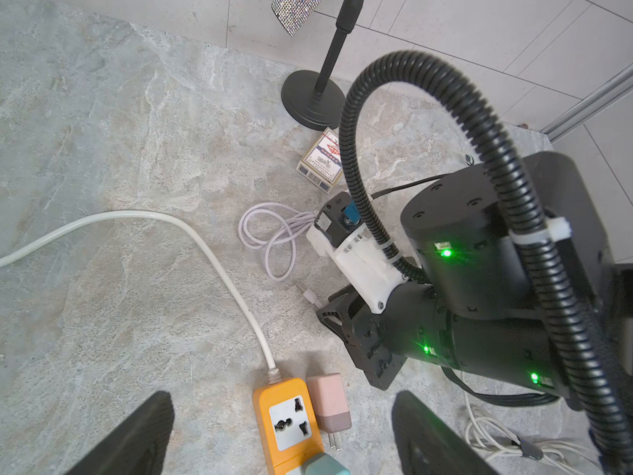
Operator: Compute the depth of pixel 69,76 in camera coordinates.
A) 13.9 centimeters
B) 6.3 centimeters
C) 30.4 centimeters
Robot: C)
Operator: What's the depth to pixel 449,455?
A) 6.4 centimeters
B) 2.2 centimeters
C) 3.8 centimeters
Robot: A)
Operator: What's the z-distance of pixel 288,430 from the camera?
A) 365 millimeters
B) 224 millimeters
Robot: B)
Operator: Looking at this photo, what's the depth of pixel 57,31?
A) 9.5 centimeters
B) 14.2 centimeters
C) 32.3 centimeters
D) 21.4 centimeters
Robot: C)
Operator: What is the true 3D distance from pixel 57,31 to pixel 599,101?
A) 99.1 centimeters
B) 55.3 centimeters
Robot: A)
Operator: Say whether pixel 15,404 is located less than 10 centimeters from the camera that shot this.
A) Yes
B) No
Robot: B)
